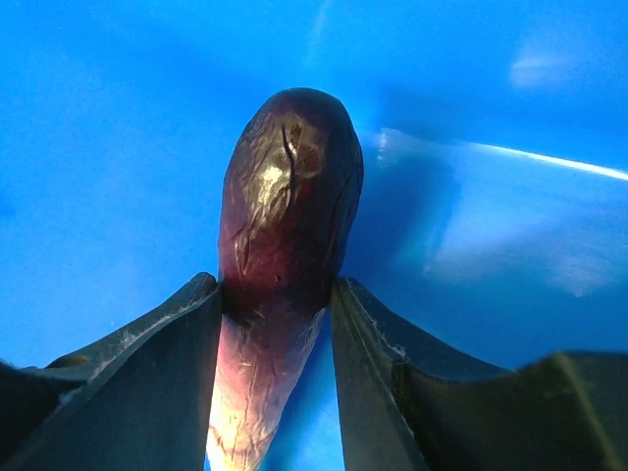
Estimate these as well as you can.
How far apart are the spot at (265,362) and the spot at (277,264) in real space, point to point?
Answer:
The distance is about 1.5 inches.
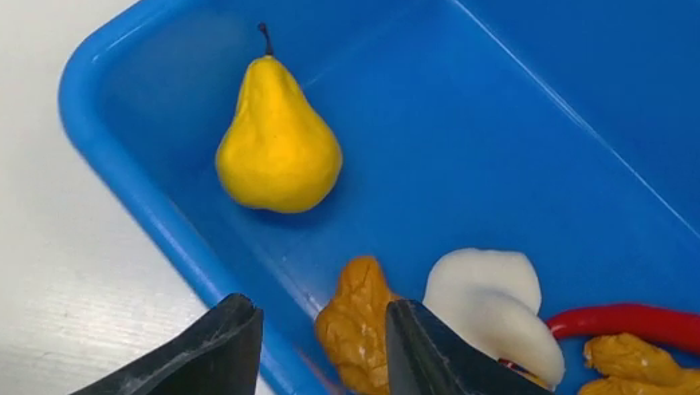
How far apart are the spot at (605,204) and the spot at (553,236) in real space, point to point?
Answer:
The distance is about 1.8 inches.
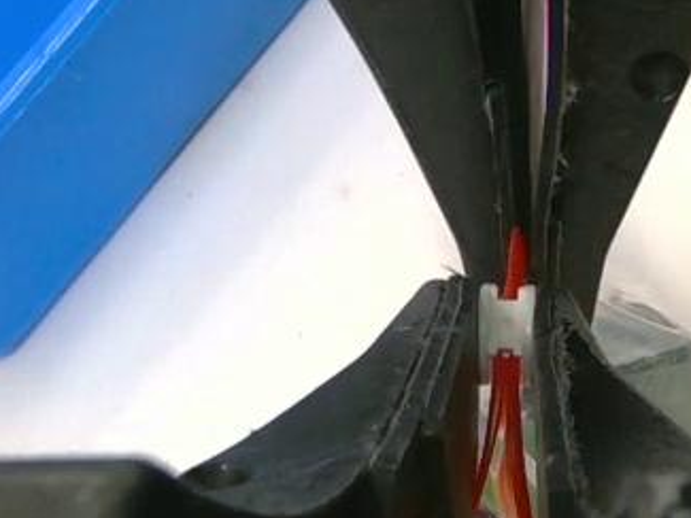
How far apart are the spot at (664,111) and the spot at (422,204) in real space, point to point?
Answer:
The distance is about 13.3 inches.
